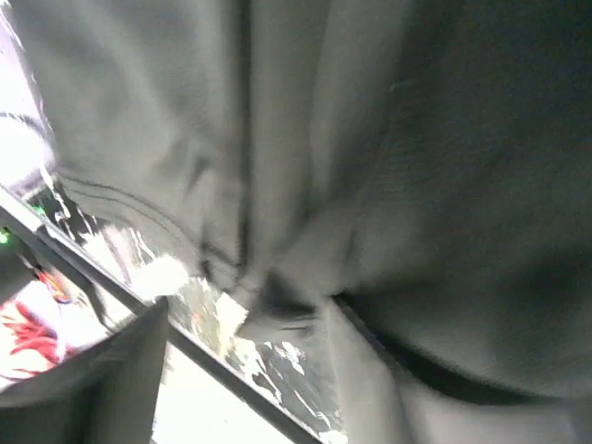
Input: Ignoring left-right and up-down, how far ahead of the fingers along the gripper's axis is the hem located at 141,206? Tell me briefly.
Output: Approx. 2.4 in.
